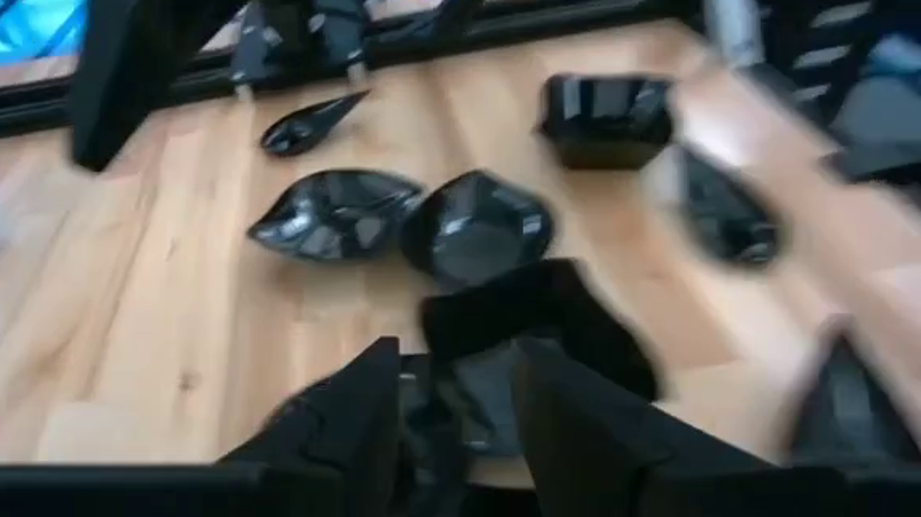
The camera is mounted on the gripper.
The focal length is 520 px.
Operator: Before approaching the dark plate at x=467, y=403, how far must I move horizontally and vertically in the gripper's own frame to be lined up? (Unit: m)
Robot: Move 0.016 m to the right and 0.084 m down.
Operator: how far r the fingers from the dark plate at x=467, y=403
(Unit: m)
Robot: 0.140 m from the fingertips.
